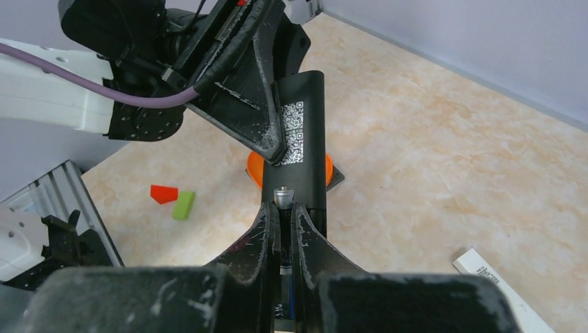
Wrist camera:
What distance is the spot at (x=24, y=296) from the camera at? about 49.2 cm
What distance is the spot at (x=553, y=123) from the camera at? about 50.7 cm
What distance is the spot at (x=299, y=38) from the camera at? about 23.3 cm
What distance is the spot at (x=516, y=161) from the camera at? about 47.9 cm
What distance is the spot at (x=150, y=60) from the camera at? about 25.1 cm
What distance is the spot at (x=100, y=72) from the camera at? about 25.3 cm
